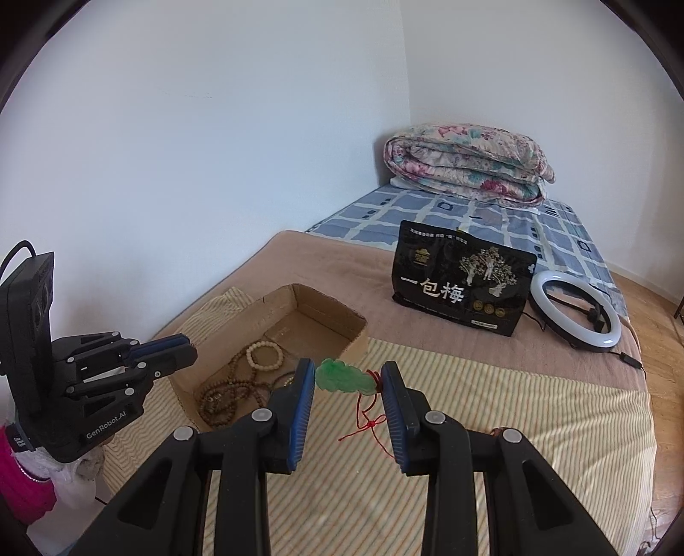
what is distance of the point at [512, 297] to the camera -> Roughly 34.8 centimeters.
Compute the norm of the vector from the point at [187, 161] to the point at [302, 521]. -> Roughly 62.4 centimeters.
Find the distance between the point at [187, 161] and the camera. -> Roughly 41.5 centimeters.
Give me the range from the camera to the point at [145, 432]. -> Roughly 28.1 centimeters.
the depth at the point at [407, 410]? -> Roughly 7.6 centimeters.
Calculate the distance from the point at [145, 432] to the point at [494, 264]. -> Roughly 60.3 centimeters.
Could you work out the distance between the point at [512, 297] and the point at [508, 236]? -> Roughly 48.5 centimeters.
